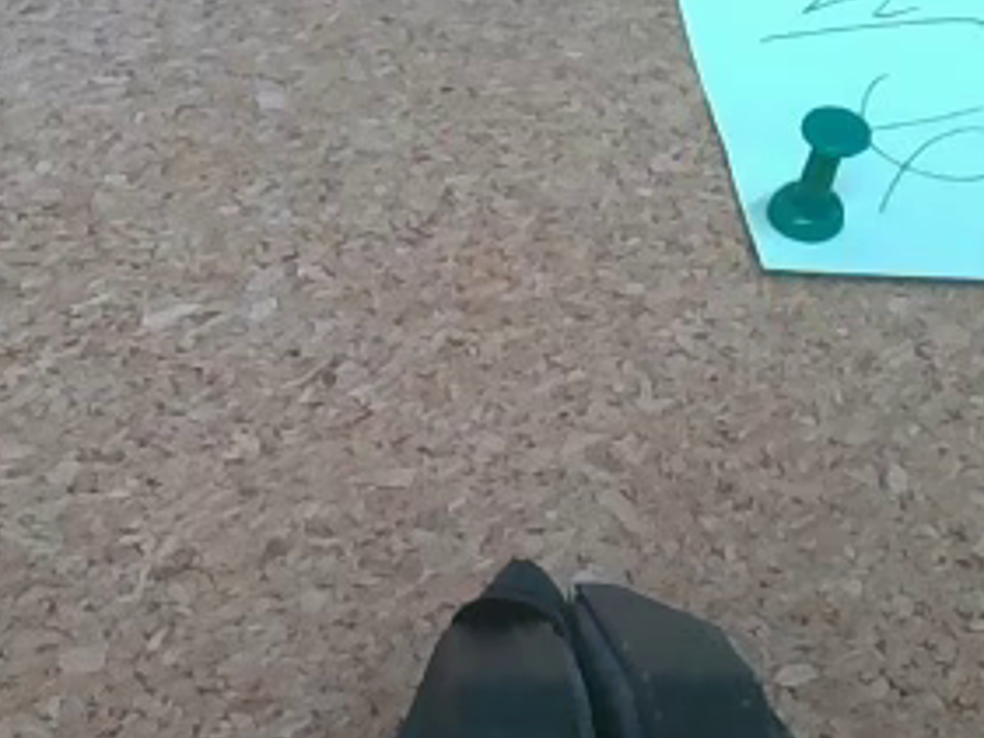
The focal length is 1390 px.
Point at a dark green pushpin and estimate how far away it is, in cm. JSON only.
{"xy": [807, 211], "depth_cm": 14.2}
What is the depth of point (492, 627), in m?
0.091
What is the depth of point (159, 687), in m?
0.103
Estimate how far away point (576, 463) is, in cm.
12.1
